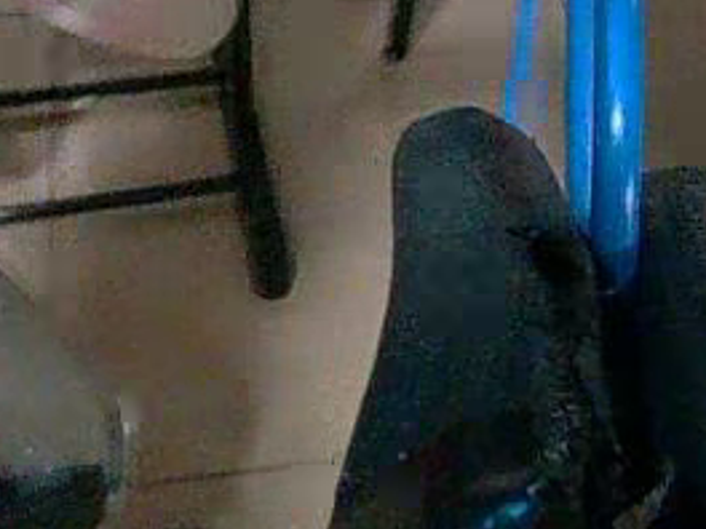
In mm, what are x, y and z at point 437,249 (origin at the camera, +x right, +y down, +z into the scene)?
(6, -1, 74)

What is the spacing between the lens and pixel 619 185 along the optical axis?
0.260 ft

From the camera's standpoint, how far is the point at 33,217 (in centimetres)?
106.5

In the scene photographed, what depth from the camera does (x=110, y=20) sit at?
871 mm

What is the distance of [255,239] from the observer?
1.05m

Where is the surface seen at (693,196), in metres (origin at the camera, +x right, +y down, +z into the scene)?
(0.026, -0.005, 0.081)

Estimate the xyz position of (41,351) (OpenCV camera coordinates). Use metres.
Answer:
(-0.157, 0.042, 0.591)

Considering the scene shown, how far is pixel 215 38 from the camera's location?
911mm

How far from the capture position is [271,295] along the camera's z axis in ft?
3.40

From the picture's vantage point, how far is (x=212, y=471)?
95.5cm

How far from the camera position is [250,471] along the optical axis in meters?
0.95

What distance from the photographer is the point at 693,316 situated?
69 millimetres
